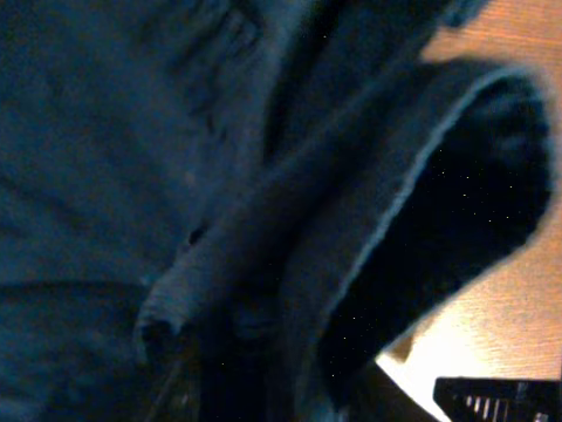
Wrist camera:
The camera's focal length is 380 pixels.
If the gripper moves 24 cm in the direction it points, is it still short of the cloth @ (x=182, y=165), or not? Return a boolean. False
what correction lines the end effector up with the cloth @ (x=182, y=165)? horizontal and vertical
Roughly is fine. Left 5 cm; up 0 cm.
